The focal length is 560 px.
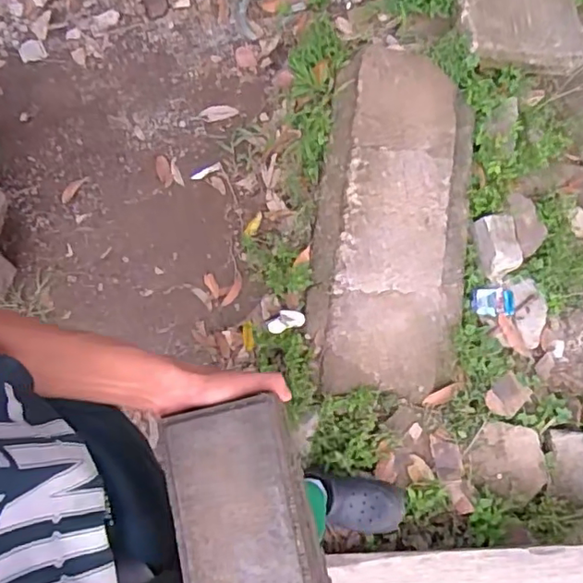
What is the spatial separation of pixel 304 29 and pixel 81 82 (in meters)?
0.685

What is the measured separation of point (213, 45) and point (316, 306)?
888mm

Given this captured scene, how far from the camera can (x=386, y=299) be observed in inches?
56.32

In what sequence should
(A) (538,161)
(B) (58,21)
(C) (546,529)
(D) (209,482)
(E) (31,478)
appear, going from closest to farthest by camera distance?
1. (E) (31,478)
2. (D) (209,482)
3. (C) (546,529)
4. (A) (538,161)
5. (B) (58,21)

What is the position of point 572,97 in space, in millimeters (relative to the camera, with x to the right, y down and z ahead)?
(799, -552, 1571)

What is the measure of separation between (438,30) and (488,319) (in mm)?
830

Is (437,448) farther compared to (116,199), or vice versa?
(116,199)

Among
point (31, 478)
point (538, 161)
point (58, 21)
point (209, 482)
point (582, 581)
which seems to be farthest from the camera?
point (58, 21)

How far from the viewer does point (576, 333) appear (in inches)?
58.02

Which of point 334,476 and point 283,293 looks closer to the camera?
point 334,476

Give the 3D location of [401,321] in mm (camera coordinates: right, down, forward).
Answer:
(279, 75, 1414)

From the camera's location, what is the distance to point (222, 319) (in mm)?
1496

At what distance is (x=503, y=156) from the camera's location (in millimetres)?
1455

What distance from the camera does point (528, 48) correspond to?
5.130ft

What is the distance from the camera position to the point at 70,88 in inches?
66.53

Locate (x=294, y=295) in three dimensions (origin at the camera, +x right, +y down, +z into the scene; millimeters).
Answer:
(8, 10, 1483)

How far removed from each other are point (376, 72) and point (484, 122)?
0.331 metres

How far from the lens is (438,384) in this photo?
1.400 metres

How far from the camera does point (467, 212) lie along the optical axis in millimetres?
1515

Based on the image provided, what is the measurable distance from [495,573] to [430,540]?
7.45 inches

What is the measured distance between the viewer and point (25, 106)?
5.458 feet

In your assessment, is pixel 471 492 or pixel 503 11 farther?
pixel 503 11

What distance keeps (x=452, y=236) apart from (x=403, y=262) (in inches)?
6.51
